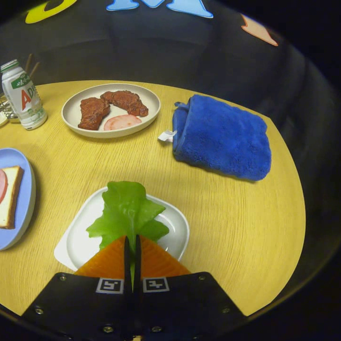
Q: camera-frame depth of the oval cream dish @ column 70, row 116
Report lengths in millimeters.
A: It's 247mm away.
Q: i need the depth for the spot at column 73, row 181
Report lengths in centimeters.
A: 18.9cm or so.
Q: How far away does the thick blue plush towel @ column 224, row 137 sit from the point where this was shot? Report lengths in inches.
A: Roughly 8.6in.
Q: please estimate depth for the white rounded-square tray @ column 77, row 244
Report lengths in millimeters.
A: 136mm.
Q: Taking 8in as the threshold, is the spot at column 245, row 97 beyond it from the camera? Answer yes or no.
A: yes
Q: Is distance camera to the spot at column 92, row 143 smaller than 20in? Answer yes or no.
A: yes
